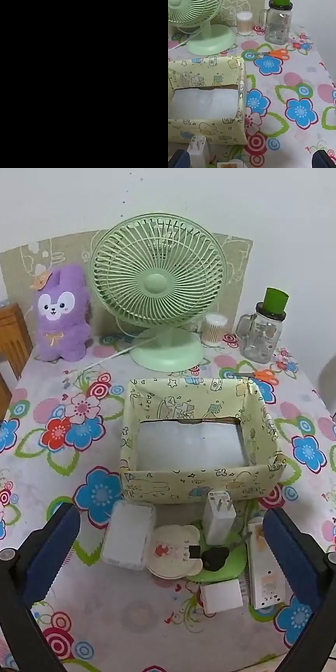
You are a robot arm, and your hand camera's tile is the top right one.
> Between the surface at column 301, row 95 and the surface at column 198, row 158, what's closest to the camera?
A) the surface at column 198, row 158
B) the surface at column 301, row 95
A
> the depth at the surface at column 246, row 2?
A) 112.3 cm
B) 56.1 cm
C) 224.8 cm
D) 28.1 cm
B
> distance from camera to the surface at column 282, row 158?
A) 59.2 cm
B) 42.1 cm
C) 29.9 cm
C
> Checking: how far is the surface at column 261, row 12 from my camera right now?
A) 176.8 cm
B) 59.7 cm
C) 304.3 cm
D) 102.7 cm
B
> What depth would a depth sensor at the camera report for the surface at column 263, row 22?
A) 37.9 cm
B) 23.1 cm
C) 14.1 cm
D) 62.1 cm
D
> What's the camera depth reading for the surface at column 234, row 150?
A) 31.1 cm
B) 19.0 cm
A
